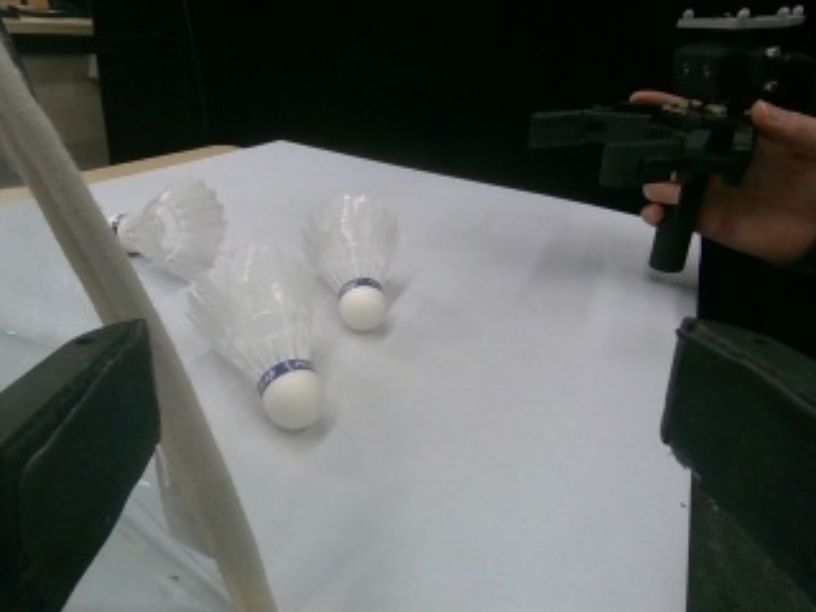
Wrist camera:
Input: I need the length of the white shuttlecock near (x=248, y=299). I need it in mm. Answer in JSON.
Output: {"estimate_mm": 71}
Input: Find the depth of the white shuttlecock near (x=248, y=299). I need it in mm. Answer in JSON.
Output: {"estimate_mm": 246}
